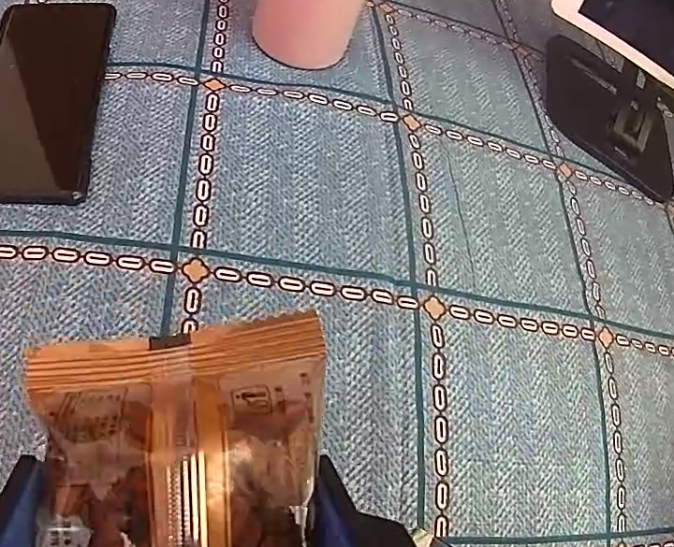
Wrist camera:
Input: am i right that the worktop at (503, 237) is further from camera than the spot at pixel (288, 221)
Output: yes
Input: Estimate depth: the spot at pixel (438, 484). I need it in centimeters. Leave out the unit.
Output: 25.9
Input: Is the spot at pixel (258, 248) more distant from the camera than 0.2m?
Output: yes
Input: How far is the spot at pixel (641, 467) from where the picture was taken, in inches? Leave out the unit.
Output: 12.0
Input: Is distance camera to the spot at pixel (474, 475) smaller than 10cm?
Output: no
